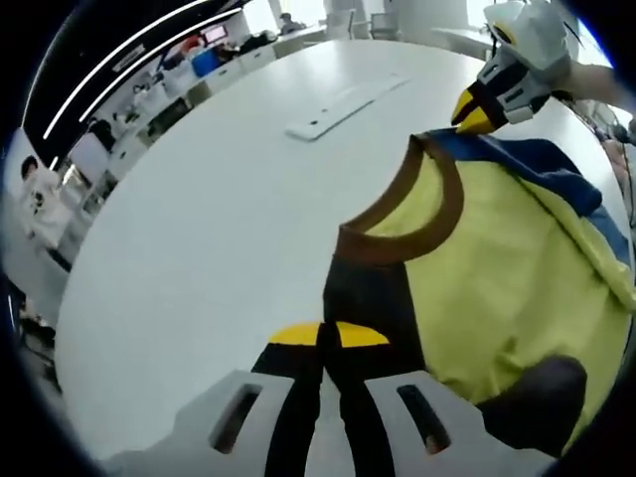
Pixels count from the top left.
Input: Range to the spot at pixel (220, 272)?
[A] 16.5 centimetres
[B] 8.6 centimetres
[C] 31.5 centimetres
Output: [A]
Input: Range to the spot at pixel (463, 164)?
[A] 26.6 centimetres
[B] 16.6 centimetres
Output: [B]
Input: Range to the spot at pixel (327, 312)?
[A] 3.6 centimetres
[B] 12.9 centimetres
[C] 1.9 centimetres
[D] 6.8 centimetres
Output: [B]
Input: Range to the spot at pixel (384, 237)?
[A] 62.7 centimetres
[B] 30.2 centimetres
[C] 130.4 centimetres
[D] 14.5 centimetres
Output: [D]
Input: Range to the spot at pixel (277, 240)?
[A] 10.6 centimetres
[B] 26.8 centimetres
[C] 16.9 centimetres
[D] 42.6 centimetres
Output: [C]
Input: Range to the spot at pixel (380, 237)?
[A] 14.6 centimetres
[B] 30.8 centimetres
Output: [A]
